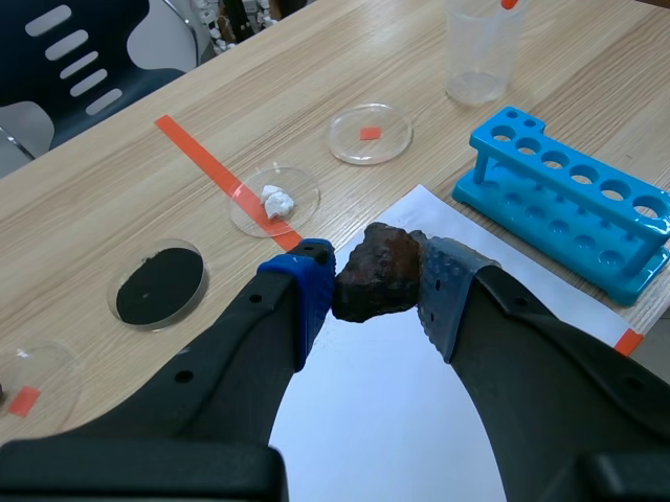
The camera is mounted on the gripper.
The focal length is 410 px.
The depth at the mineral at (x=379, y=274) is 13.4 cm.
The depth at the point at (x=395, y=73) is 49.9 cm.
The depth at the point at (x=290, y=451) is 27.6 cm.
The depth at the point at (x=74, y=394) is 32.2 cm.
The depth at the point at (x=177, y=61) is 121.0 cm.
The depth at the point at (x=651, y=87) is 42.3 cm.
The z-distance from the camera to the point at (x=318, y=189) is 40.9 cm.
The 3D distance between the point at (x=395, y=73) and the mineral at (x=379, y=274) comes to 43.5 cm.
